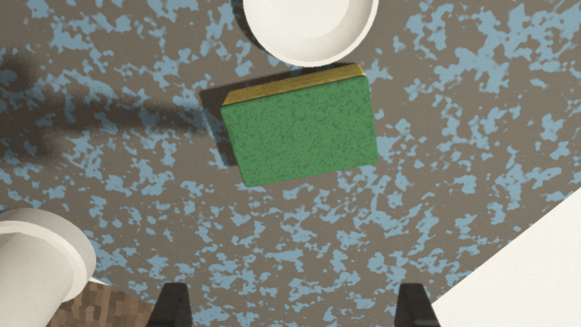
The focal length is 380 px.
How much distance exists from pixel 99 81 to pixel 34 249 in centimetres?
13.8

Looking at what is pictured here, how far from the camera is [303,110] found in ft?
0.75

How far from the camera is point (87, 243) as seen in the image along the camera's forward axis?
1.039 feet

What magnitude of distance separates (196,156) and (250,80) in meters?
0.07

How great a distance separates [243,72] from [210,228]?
134 millimetres

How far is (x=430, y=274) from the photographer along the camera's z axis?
1.093ft

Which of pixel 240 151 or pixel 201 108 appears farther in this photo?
pixel 201 108

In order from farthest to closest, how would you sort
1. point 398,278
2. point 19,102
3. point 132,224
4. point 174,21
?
point 398,278 → point 132,224 → point 19,102 → point 174,21

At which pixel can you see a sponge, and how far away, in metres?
[301, 125], 0.232 metres

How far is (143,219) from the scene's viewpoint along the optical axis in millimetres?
309

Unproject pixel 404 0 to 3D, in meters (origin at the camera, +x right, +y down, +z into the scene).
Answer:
(0.069, -0.098, 0.229)

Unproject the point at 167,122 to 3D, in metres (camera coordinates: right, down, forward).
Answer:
(-0.087, -0.029, 0.268)

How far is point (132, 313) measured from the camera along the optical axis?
1.59m

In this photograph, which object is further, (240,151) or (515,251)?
(515,251)

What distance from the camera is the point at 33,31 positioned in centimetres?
24.0

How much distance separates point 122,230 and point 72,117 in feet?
0.33

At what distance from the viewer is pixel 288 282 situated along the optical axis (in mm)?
339

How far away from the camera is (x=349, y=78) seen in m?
0.22
